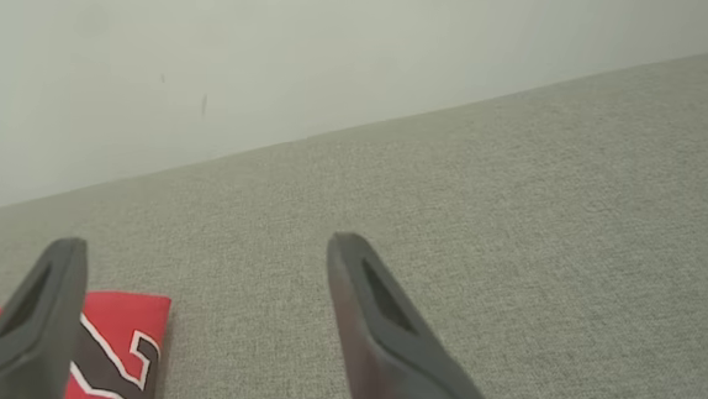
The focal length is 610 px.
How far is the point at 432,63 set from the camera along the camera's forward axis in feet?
1.99

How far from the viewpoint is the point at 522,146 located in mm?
377

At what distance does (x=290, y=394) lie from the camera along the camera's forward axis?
23.0cm

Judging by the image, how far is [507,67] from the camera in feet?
2.02

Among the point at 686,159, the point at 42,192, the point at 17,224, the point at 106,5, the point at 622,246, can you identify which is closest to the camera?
the point at 622,246

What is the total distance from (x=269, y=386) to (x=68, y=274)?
0.517 ft

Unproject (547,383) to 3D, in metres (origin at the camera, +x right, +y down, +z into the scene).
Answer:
(0.067, 0.065, 0.224)

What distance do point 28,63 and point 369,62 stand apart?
34.1cm

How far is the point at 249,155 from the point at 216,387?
9.94 inches

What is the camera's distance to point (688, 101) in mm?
401

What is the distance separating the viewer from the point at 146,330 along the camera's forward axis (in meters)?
0.24

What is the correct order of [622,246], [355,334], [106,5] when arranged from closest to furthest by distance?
1. [355,334]
2. [622,246]
3. [106,5]

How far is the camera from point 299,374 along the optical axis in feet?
0.78

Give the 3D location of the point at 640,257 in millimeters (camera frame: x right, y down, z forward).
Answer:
(117, 25, 274)

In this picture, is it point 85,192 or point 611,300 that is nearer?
point 611,300

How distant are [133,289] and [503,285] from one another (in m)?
0.18

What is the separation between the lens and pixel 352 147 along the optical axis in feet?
1.40

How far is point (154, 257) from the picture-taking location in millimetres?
328

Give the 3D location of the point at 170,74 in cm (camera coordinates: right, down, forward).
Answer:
(-18.1, -12.6, 58.6)

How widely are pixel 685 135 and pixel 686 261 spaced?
11.6cm

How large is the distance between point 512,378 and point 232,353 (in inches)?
4.34

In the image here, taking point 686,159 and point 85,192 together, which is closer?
point 686,159

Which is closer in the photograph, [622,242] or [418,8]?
[622,242]
